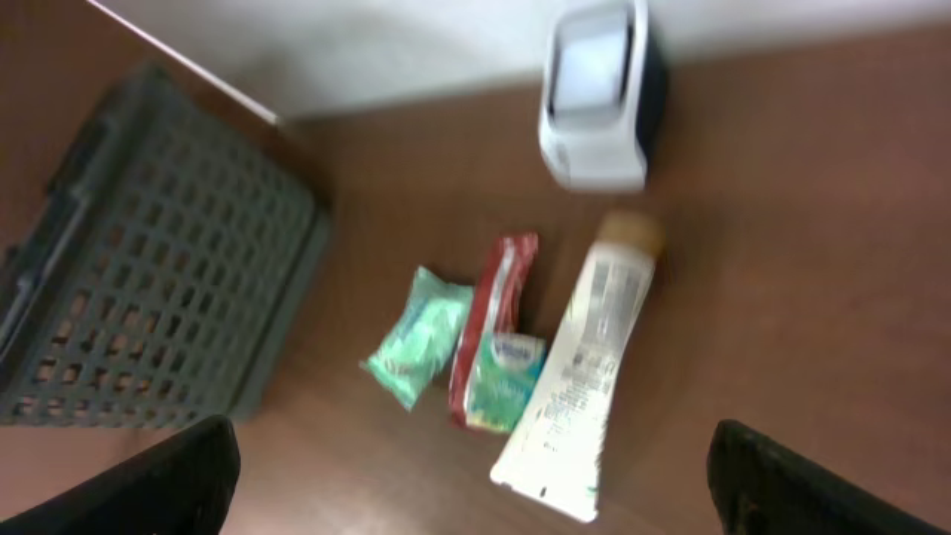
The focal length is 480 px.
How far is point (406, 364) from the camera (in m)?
0.45
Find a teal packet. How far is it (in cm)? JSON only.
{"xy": [407, 361], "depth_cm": 44.7}
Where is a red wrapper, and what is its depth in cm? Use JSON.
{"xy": [494, 312], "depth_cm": 41.9}
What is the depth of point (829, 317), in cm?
29.1
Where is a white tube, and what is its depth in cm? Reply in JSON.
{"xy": [546, 467], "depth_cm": 33.9}
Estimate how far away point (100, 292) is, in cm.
49.2
